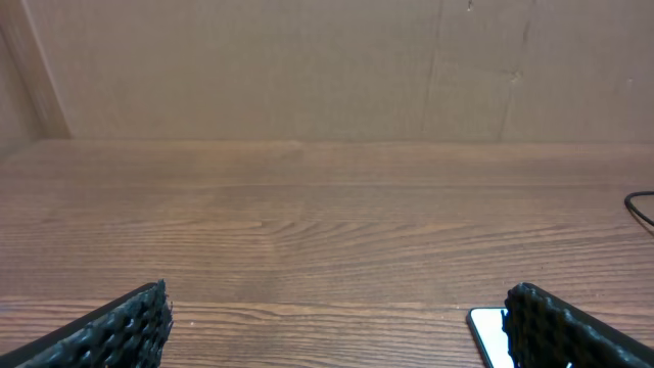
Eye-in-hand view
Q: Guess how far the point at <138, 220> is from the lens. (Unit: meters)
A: It's 0.410 meters away.
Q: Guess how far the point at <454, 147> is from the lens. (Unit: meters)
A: It's 0.597 meters away.
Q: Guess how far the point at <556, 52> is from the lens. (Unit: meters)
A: It's 0.548 meters away.
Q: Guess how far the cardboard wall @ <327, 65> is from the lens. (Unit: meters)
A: It's 0.564 meters away.
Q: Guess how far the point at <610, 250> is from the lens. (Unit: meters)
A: It's 0.360 meters away.
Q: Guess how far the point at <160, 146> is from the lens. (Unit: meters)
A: It's 0.600 meters away.
